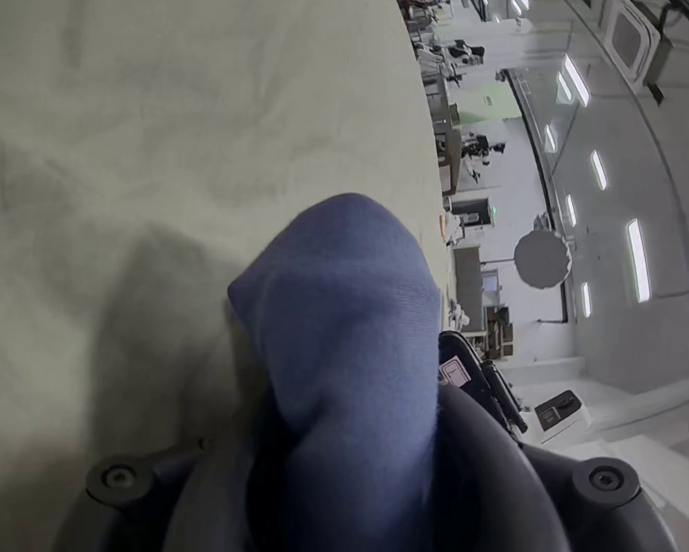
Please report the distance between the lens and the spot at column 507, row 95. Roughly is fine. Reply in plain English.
Looking through the camera, the spot at column 507, row 95 is about 4.53 m away.
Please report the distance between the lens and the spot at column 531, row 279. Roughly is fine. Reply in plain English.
Looking through the camera, the spot at column 531, row 279 is about 3.47 m away.
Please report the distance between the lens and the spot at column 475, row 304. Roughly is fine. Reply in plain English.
Looking through the camera, the spot at column 475, row 304 is about 3.64 m away.
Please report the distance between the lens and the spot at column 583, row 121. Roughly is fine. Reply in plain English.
Looking through the camera, the spot at column 583, row 121 is about 6.01 m away.
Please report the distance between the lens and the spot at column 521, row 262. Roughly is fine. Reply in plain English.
Looking through the camera, the spot at column 521, row 262 is about 3.56 m away.
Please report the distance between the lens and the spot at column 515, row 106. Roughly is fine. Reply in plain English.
Looking through the camera, the spot at column 515, row 106 is about 4.39 m away.
